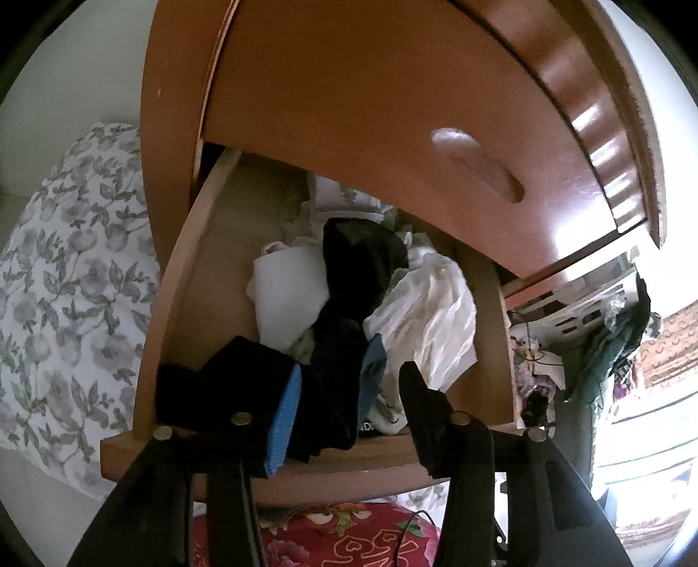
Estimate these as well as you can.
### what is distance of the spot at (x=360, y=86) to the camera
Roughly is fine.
Looks like 11 cm.

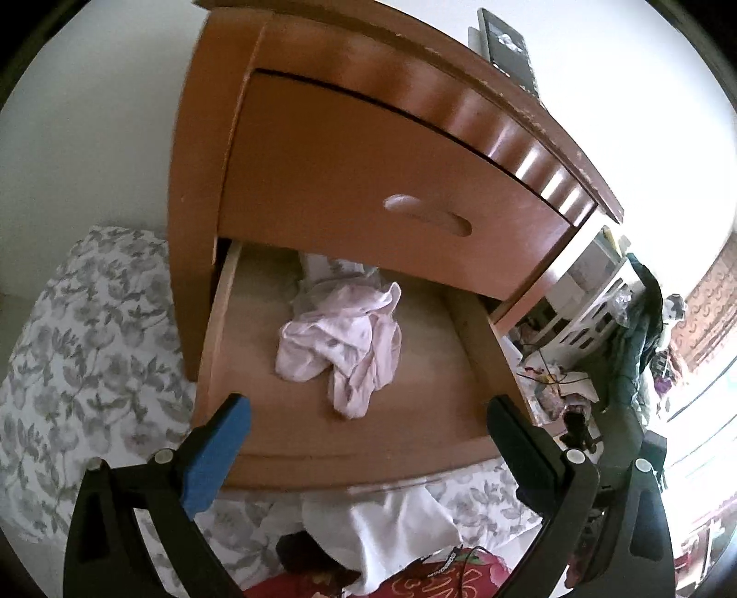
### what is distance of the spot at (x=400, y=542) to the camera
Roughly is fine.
Looks like 23 cm.

